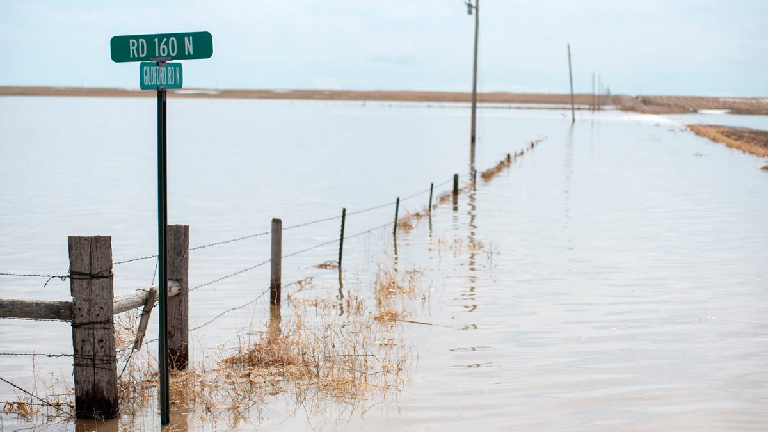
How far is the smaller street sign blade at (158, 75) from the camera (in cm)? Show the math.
Opposite edges: (139, 75), (183, 75)
True span ~ 31.4 cm
Span in the image = 183 - 139 = 44 px
Focal length ~ 830 px
Distance from the camera = focal length * true span / span in the image = 830 * 31.4 / 44 = 592.3 cm
